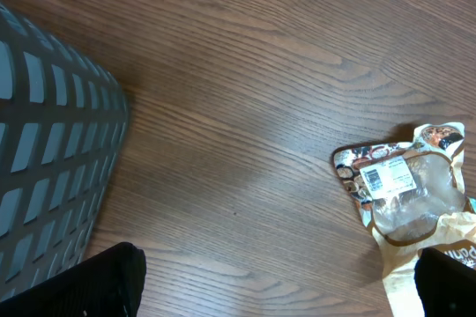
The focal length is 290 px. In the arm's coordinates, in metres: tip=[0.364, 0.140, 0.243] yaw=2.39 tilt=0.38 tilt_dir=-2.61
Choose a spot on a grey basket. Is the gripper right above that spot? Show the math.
Grey basket: pixel (62, 111)
Going straight down, the gripper lands at: (254, 167)
Offset right in the picture ≈ -0.115 m
Offset up in the picture ≈ 0.053 m
Picture right, in the arm's axes = (cos(yaw), sin(yaw)) = (cos(2.39), sin(2.39)) = (-0.731, 0.683)
Picture up, in the arm's axes = (-sin(yaw), cos(yaw)) = (-0.683, -0.731)
Move = offset right × picture right + offset up × picture up = -0.115 × (-0.731, 0.683) + 0.053 × (-0.683, -0.731) = (0.048, -0.117) m
Target = tip + move = (0.364, 0.140) + (0.048, -0.117) = (0.412, 0.023) m
Length of the move = √(0.048² + (-0.117)²) = 0.126 m
Lined up (within 0.02 m)? 0.126 ≥ 0.02, so no
